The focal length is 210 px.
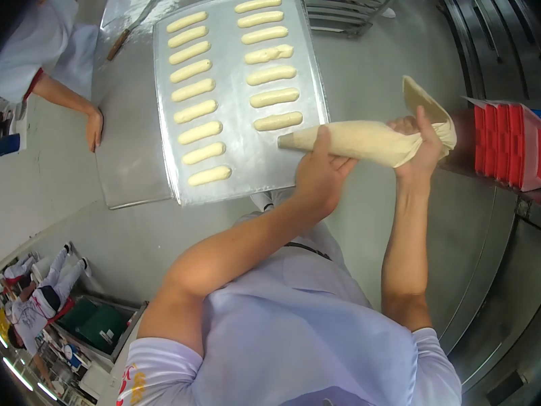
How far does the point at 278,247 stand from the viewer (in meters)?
0.313

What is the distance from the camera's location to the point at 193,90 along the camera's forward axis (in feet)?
1.113

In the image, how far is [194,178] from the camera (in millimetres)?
393

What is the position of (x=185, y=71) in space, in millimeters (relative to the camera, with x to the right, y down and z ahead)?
(-170, -258, 325)

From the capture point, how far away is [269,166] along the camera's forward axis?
0.387m

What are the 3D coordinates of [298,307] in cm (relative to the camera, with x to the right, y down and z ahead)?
(3.5, 13.5, 24.4)

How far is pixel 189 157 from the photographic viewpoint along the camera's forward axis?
372 millimetres

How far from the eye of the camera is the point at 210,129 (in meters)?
0.358

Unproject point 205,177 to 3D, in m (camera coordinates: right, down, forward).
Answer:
(-0.126, -0.049, 0.390)

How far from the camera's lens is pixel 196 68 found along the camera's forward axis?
32.5 cm

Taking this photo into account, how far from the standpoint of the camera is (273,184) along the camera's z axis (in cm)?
39.4

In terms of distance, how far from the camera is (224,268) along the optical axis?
289mm
